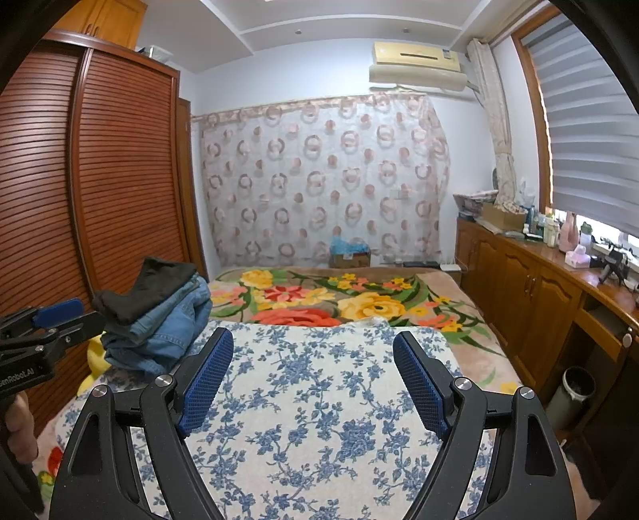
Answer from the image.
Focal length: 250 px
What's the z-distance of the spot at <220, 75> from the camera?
1.83 m

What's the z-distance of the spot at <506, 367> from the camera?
0.60 m

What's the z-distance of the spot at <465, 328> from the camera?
0.84 m

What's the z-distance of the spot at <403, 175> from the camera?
1.92 m

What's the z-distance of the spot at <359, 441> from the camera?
0.25 m

